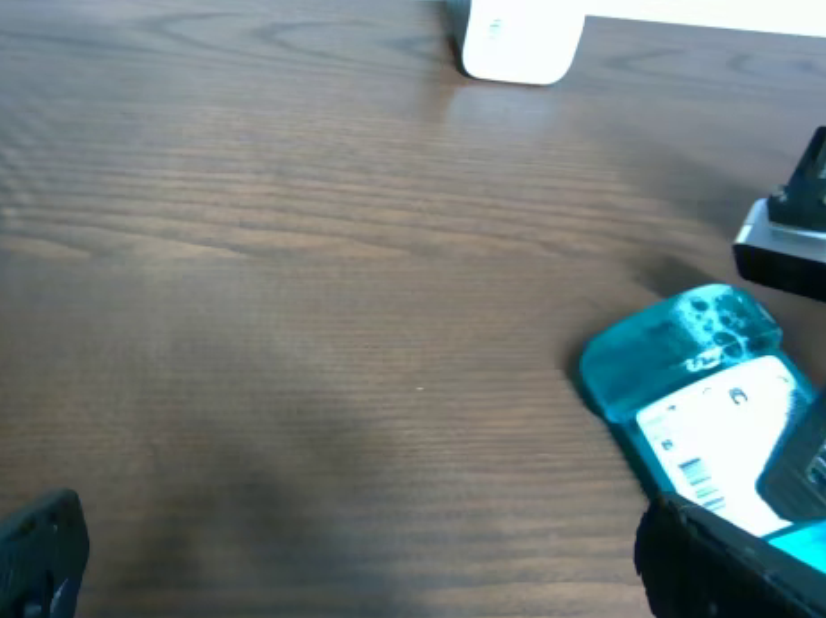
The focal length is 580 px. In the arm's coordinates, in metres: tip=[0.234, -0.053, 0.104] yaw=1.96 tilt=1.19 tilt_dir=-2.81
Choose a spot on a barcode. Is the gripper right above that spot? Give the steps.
Barcode: at (694, 468)
Where the gripper would land: below the image
Error right in the image ≈ 0.145 m
Error up in the image ≈ 0.068 m
Image right, in the arm's axes = (cos(yaw), sin(yaw)) = (cos(1.96), sin(1.96)) = (-0.379, 0.925)
Image up, in the arm's axes = (-sin(yaw), cos(yaw)) = (-0.925, -0.379)
Move = error right × image right + error up × image up = 0.145 × (-0.379, 0.925) + 0.068 × (-0.925, -0.379) = (-0.118, 0.108) m
Goal = tip + move = (0.234, -0.053) + (-0.118, 0.108) = (0.116, 0.055) m
Length of the move = √((-0.118)² + 0.108²) = 0.160 m
Lined up (within 0.02 m)? 0.160 ≥ 0.02, so no
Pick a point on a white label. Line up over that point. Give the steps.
White label: at (714, 425)
Where the gripper would land: below the image
Error right in the image ≈ 0.154 m
Error up in the image ≈ 0.082 m
Image right, in the arm's axes = (cos(yaw), sin(yaw)) = (cos(1.96), sin(1.96)) = (-0.379, 0.925)
Image up, in the arm's axes = (-sin(yaw), cos(yaw)) = (-0.925, -0.379)
Move = error right × image right + error up × image up = 0.154 × (-0.379, 0.925) + 0.082 × (-0.925, -0.379) = (-0.134, 0.111) m
Goal = tip + move = (0.234, -0.053) + (-0.134, 0.111) = (0.100, 0.058) m
Length of the move = √((-0.134)² + 0.111²) = 0.174 m
Lined up before moving (within 0.02 m)? 0.174 ≥ 0.02, so no
